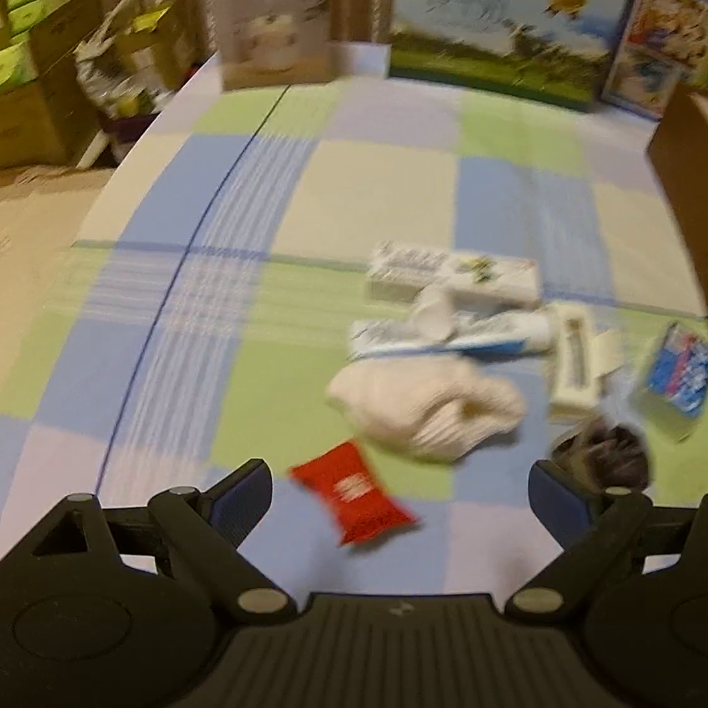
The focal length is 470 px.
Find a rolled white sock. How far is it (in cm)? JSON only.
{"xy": [427, 404], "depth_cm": 24.4}
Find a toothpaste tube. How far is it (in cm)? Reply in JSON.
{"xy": [456, 343], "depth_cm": 30.1}
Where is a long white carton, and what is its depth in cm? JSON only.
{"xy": [455, 272], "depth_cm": 33.7}
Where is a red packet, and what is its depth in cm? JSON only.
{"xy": [354, 505], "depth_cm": 23.6}
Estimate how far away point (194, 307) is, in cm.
32.6
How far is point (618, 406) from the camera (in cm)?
31.7
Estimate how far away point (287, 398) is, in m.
0.296
